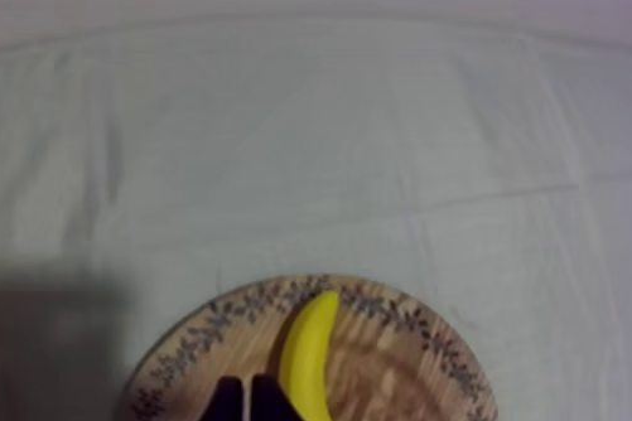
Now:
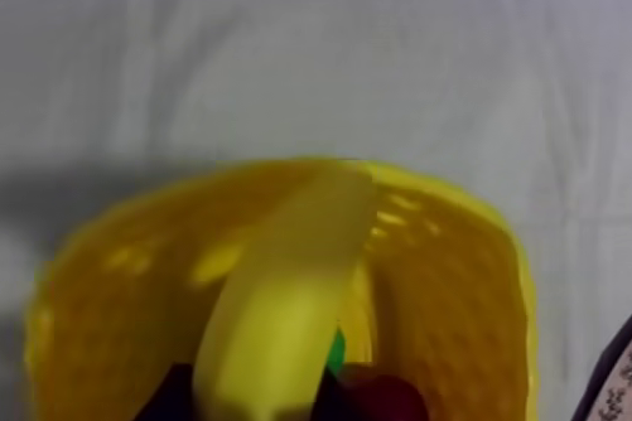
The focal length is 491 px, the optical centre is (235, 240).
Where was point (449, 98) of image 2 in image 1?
[21, 191]
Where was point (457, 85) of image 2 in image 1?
[28, 180]
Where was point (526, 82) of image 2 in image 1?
[88, 168]
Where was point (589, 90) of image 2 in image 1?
[152, 162]
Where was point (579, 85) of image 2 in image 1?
[142, 160]
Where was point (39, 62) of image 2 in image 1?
out of view
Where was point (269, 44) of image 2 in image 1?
out of view
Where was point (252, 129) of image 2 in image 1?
out of view
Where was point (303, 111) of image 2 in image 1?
out of view
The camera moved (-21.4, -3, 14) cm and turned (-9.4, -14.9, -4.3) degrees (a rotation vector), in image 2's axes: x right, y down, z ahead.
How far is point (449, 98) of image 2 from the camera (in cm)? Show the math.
Same point in image 1: (21, 191)
Lens distortion: too large to triangulate
Depth by eye: about 28.5 cm
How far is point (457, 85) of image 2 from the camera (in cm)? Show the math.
Same point in image 1: (28, 180)
Lens distortion: too large to triangulate
Depth by eye: about 28.6 cm
